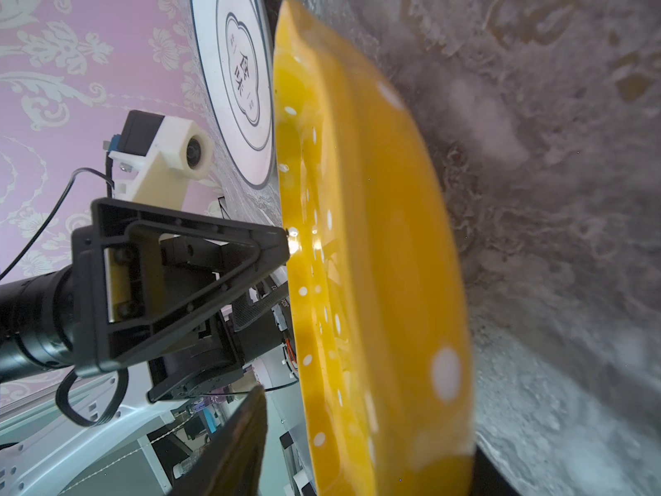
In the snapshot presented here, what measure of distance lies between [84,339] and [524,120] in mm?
167

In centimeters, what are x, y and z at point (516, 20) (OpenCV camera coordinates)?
(4.9, -5.6, 7.0)

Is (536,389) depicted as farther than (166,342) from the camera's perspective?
No

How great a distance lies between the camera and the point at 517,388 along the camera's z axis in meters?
0.105

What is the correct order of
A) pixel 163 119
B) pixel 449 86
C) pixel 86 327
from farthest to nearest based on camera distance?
1. pixel 163 119
2. pixel 86 327
3. pixel 449 86

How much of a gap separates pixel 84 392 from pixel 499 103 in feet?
1.420

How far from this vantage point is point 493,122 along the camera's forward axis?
8.3 centimetres

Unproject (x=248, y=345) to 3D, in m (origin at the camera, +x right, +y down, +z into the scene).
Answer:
(-0.098, 0.110, 0.342)

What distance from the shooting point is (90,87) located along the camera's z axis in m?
0.416

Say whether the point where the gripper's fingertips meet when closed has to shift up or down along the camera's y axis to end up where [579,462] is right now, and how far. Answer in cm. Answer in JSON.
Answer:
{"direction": "down", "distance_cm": 2.0}

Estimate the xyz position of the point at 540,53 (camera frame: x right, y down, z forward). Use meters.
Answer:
(0.054, -0.047, 0.068)

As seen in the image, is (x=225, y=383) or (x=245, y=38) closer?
(x=245, y=38)

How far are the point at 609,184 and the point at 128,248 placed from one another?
0.164 meters

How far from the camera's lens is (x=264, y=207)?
0.322 meters

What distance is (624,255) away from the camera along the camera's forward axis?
0.219 ft

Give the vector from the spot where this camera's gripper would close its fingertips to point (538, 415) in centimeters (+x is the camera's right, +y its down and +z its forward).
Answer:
(7.4, 0.9, 0.6)

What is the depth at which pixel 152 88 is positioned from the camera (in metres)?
0.451

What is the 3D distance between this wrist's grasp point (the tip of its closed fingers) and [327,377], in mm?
69

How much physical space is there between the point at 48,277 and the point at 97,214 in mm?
92

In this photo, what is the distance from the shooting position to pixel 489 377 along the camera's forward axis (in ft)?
0.377

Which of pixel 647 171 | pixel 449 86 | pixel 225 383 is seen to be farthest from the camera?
pixel 225 383

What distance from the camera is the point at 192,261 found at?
192 mm

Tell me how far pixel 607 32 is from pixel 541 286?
0.206ft

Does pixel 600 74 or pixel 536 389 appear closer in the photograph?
pixel 600 74

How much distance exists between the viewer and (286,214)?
0.170 meters

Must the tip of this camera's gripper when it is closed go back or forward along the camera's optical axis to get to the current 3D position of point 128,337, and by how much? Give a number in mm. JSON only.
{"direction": "forward", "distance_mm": 20}

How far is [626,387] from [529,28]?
94 mm
